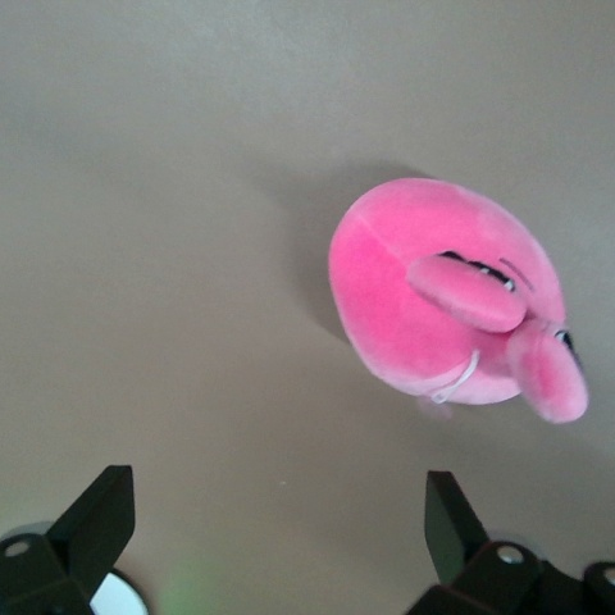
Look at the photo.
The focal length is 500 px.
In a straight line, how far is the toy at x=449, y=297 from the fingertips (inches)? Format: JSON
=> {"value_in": 5.3}
